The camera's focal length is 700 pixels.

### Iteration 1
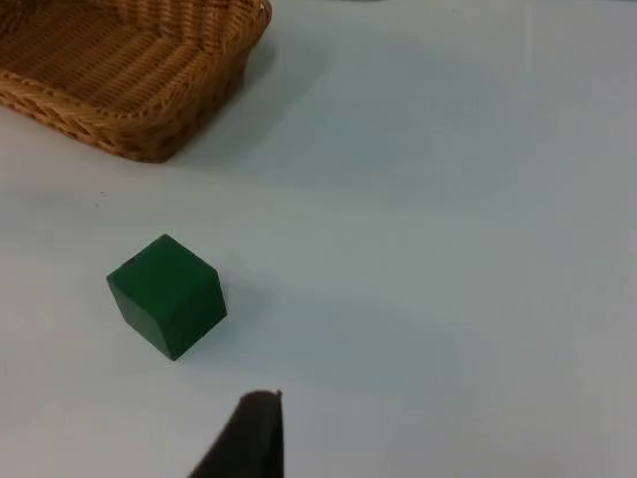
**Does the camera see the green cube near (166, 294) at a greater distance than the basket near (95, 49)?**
no

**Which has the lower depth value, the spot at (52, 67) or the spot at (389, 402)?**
The spot at (389, 402), I think.


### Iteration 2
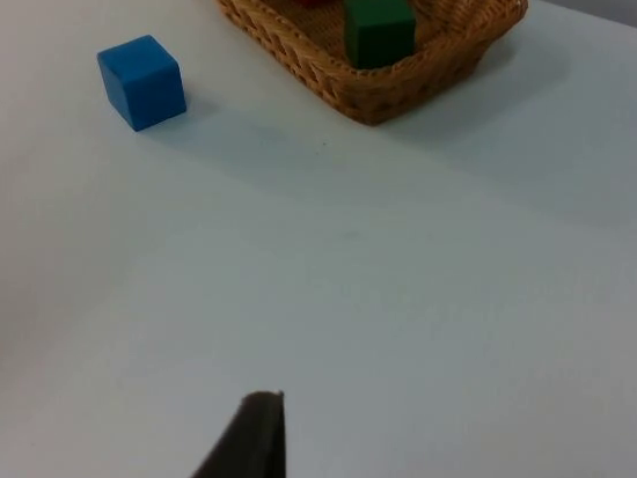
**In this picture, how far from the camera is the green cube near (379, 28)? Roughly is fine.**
It's 23 inches away.


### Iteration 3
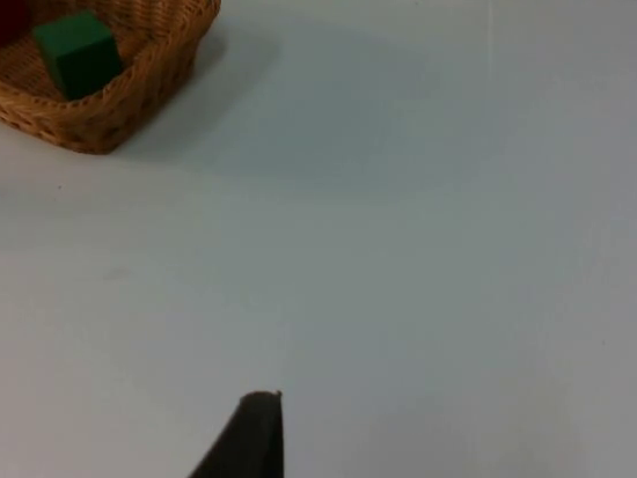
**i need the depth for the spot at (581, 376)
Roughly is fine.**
That's 17 inches.

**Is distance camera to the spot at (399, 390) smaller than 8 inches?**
no

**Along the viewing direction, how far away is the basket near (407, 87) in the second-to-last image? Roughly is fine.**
I'd say 22 inches.

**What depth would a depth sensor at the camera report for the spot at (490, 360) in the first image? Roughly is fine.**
Maybe 18 inches.

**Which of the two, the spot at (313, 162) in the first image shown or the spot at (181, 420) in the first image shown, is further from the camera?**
The spot at (313, 162) in the first image shown is the farther one.

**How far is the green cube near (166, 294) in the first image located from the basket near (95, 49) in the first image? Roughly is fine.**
Roughly 13 inches in a straight line.

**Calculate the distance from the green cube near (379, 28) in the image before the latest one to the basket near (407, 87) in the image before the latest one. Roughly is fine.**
approx 2 inches

